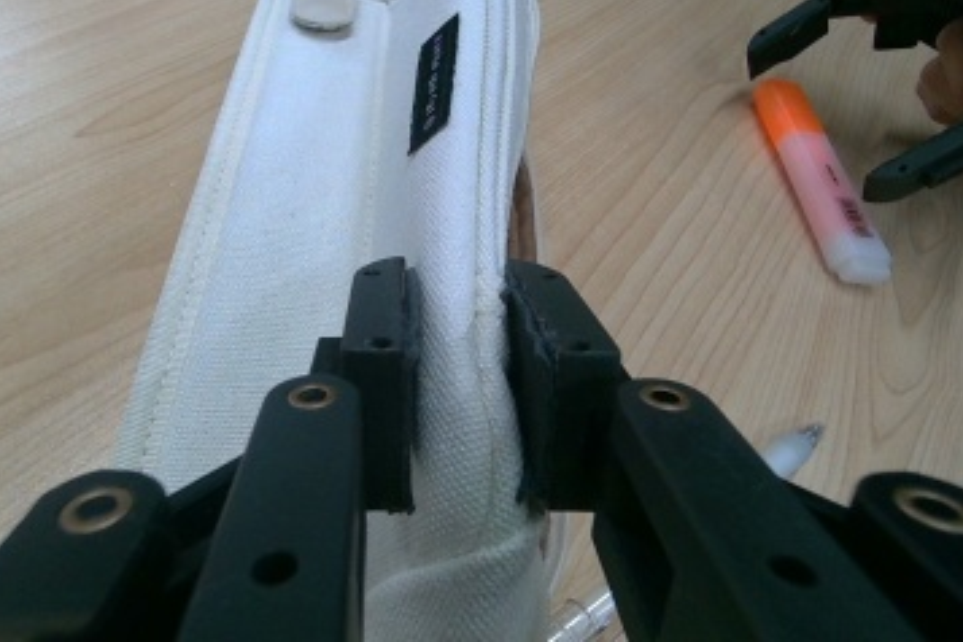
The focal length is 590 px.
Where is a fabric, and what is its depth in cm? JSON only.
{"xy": [319, 200], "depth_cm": 19.9}
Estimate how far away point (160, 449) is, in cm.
15.3
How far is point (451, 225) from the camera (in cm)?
11.0
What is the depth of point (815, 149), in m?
0.28
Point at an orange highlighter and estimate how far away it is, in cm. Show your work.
Pixel: (856, 257)
Opposite edges: (797, 196), (842, 172)
Size in pixels = √((842 − 797)² + (196 − 172)²) = 51 px
Physical size ≈ 2.3 cm
Distance = focal length × physical size / size in pixels = 590 × 2.3 / 51 = 26.6 cm
